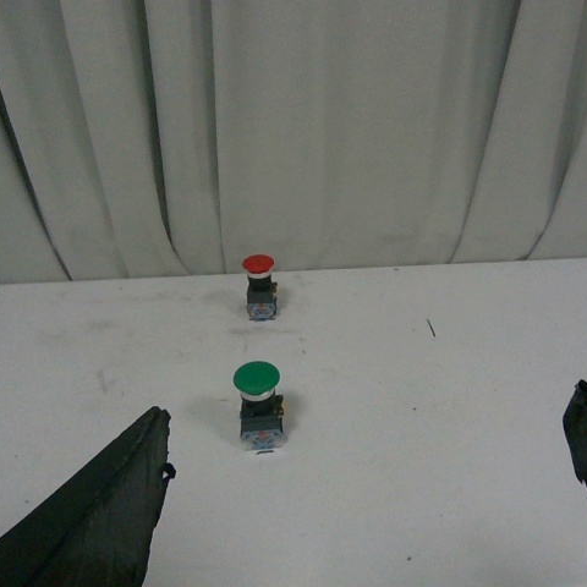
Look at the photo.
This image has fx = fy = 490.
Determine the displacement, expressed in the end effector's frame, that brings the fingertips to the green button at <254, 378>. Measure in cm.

left 5.3; down 18.9; forward 24.0

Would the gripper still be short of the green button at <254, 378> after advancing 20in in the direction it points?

nope

